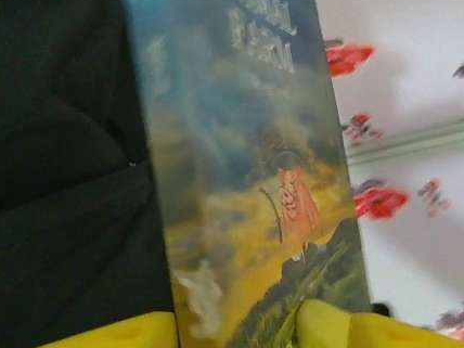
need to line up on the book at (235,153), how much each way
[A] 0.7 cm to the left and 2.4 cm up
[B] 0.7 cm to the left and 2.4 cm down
A
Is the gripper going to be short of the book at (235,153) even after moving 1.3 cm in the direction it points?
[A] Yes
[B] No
A
